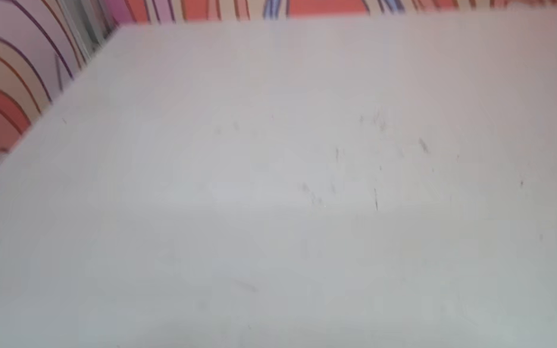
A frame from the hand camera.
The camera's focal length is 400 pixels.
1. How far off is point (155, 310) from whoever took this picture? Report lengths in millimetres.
about 205 millimetres
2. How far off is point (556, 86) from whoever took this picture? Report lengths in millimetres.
about 292 millimetres
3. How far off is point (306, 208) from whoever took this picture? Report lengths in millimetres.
about 239 millimetres
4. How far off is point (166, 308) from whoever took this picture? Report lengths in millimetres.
about 204 millimetres
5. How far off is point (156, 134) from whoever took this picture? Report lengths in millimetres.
about 313 millimetres
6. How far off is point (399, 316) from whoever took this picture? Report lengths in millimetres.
about 183 millimetres
